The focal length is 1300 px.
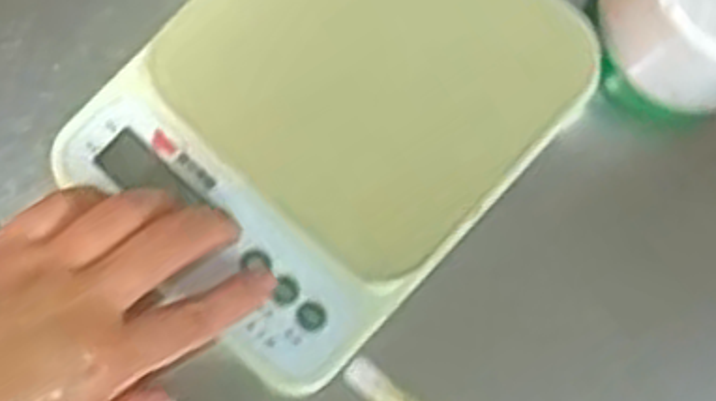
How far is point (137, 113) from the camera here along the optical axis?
1.707 feet

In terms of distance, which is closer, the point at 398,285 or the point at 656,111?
the point at 398,285

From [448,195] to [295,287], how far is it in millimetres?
71

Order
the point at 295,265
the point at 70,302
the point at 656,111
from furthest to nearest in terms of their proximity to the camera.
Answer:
the point at 656,111 > the point at 295,265 > the point at 70,302

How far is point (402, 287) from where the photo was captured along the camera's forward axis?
52.0cm

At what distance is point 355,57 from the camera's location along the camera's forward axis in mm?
530

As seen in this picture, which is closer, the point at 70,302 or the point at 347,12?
the point at 70,302

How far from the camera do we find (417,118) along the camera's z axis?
52.8 cm

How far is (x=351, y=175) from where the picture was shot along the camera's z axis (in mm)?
527

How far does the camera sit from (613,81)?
0.597 m

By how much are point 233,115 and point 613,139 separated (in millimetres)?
211

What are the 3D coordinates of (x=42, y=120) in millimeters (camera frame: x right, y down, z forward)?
(-131, -33, 531)

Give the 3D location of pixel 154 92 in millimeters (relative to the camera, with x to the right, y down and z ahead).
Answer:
(-82, -44, 522)

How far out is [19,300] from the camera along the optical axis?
444 mm

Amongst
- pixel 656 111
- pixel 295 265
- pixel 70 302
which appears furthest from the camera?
pixel 656 111

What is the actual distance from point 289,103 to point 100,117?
0.077 meters

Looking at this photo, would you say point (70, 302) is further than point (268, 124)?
No

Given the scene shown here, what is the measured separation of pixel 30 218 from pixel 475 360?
0.727ft

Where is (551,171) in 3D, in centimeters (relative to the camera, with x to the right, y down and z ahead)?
(9.1, -1.4, 64.0)

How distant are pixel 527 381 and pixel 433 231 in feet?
0.343

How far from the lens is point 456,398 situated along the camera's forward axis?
57.6 cm

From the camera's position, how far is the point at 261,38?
1.731ft

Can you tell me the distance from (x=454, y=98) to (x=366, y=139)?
0.126ft
